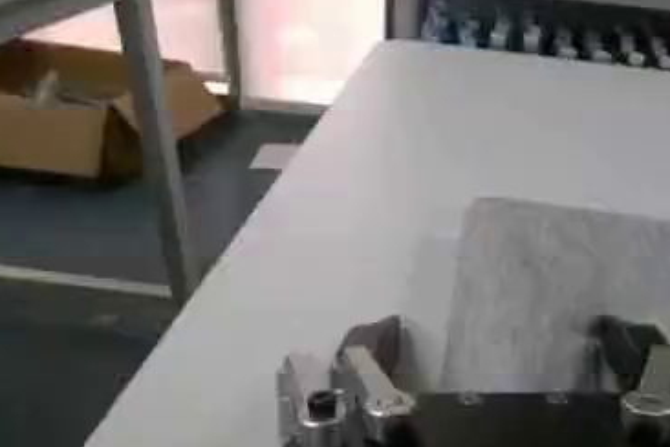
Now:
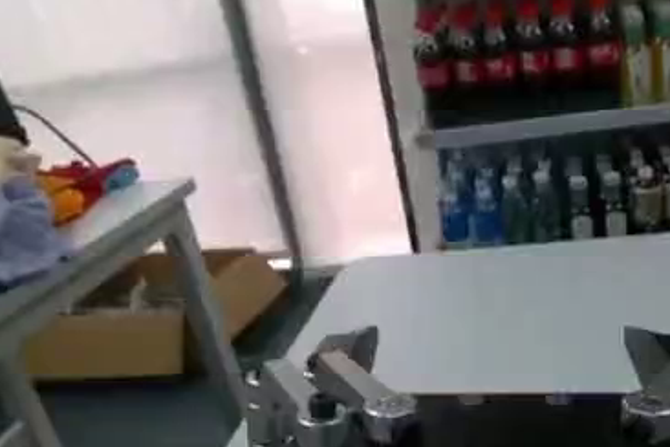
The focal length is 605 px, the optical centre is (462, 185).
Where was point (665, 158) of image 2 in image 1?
[655, 50]
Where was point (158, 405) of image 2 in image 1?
[65, 205]
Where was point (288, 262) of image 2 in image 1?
[225, 87]
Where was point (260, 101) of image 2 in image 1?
out of view
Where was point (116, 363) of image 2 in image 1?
[18, 154]
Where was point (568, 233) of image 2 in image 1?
hidden
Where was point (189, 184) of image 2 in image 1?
out of view
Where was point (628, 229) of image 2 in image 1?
hidden
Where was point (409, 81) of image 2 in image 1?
out of view
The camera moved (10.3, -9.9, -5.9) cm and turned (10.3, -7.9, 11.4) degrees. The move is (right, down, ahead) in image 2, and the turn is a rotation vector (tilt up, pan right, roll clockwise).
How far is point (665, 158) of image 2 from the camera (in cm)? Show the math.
Match in image 1: (655, 50)
Lens distortion: small
Corrected for the turn = (655, 50) rotated by (-10.3, 7.9, -11.4) degrees = (723, 112)
Parallax in x = 723 - 665 = 58 px
Pixels from centre = 723 - 462 = 261 px
Depth = (focal length * move right - pixels from centre * move ahead) / parallax = (605 * 10.3 - 261 * (-5.9)) / 58 = (6231.5 - (-1539.9)) / 58 = 7771.4 / 58 = 134.0 cm
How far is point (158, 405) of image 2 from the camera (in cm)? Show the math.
Match in image 1: (65, 205)
Lens distortion: small
Corrected for the turn = (65, 205) rotated by (-10.3, 7.9, -11.4) degrees = (186, 377)
Parallax in x = 186 - 158 = 28 px
Pixels from centre = 186 - 462 = -276 px
Depth = (focal length * move right - pixels from centre * move ahead) / parallax = (605 * 10.3 - (-276) * (-5.9)) / 28 = (6231.5 - 1628.4) / 28 = 4603.1 / 28 = 164.4 cm
